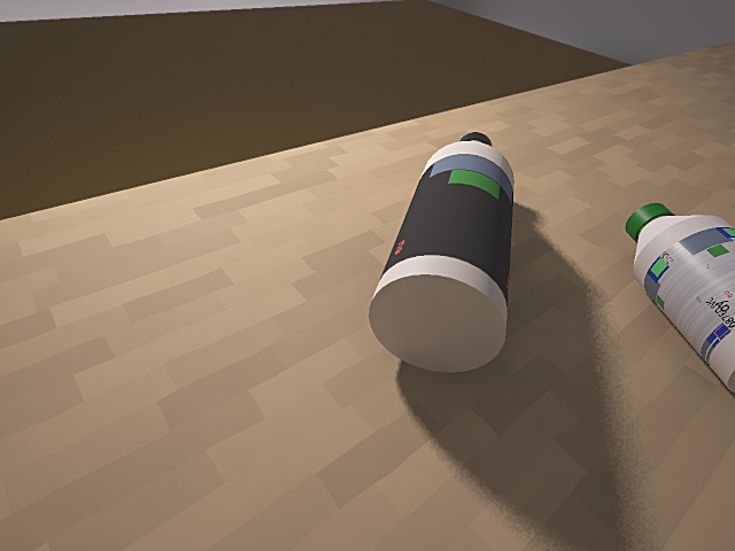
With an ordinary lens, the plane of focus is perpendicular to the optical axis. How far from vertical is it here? around 42°
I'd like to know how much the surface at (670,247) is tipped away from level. around 59°
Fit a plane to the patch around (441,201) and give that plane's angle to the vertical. around 67°
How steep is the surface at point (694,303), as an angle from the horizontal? around 82°
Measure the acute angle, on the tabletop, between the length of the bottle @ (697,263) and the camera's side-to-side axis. around 83°
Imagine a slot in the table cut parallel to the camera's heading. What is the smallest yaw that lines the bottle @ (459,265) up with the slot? around 11°
